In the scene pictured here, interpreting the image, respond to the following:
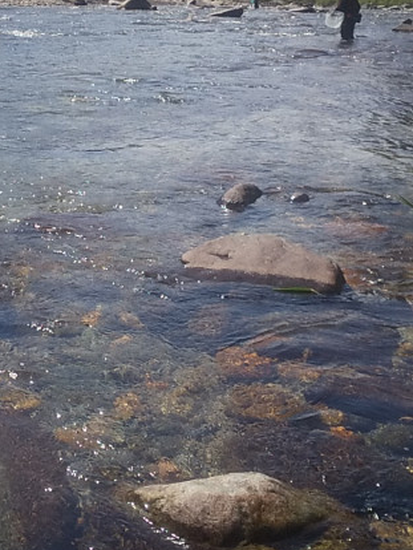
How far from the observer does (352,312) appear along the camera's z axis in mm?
5267

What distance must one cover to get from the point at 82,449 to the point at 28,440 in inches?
10.0

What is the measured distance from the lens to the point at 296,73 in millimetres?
19572

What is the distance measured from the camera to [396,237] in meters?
6.91

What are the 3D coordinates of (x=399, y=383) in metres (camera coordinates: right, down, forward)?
(1.02, 0.57, 4.33)

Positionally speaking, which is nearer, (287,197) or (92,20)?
(287,197)

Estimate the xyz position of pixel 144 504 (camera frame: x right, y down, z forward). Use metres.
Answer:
(-0.26, 0.91, 3.14)

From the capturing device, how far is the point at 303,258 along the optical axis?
587 centimetres

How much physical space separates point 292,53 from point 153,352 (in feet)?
71.4

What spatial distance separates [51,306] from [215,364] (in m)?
1.27

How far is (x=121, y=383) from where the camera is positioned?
4.11m

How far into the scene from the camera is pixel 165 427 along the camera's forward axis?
3770 millimetres

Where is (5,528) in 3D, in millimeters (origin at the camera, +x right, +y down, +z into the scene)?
(-773, 967, 2945)

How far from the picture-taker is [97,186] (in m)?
8.02

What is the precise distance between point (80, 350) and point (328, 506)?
69.7 inches

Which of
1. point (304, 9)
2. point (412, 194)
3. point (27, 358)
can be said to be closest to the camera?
point (27, 358)

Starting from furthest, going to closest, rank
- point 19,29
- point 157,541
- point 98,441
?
point 19,29
point 98,441
point 157,541

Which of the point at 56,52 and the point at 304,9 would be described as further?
the point at 304,9

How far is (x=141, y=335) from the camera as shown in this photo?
469 cm

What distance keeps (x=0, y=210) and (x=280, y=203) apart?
9.11 feet

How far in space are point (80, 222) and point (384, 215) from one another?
2900 mm

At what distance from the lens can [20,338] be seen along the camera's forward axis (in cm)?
453

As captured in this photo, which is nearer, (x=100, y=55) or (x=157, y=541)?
(x=157, y=541)
